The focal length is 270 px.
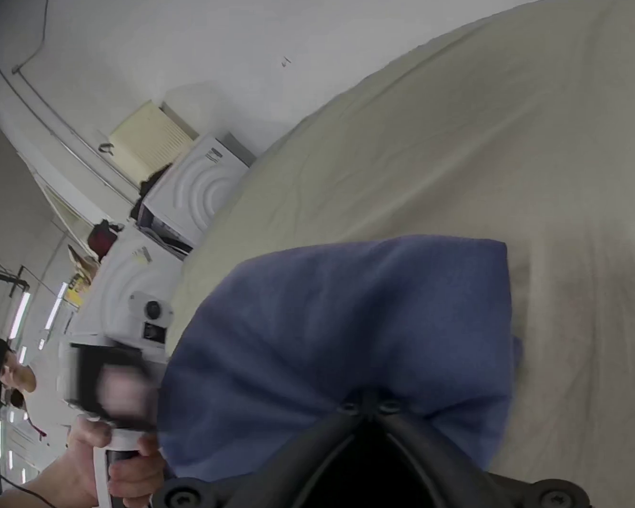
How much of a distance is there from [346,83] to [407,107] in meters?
0.863

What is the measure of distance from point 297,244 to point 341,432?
0.780 feet

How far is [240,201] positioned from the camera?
0.856 metres

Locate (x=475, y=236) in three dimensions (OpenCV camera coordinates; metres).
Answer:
(0.085, -0.011, 0.129)

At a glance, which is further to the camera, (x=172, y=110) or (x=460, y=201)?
(x=172, y=110)

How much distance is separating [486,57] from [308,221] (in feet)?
1.089

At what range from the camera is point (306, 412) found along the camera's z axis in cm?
11.1

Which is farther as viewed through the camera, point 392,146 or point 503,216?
point 392,146

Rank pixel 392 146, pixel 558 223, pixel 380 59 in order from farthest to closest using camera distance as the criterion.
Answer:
pixel 380 59 > pixel 392 146 > pixel 558 223

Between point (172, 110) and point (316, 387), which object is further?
point (172, 110)

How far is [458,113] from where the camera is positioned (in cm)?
21.4

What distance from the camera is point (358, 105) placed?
527 millimetres

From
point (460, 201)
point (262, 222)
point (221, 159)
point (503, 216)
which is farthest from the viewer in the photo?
point (221, 159)

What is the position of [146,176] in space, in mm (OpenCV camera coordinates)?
(-1024, -463, 1390)

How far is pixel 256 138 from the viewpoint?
58.73 inches

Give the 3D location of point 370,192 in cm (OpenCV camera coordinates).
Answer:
(4.7, -5.7, 24.2)

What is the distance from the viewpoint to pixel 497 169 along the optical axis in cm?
14.2

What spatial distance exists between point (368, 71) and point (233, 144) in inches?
39.07

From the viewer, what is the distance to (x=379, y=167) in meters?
0.260

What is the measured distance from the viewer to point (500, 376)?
7.6 centimetres

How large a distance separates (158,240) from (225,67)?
0.903 metres

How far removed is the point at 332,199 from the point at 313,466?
0.875 feet

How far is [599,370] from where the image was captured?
0.173ft
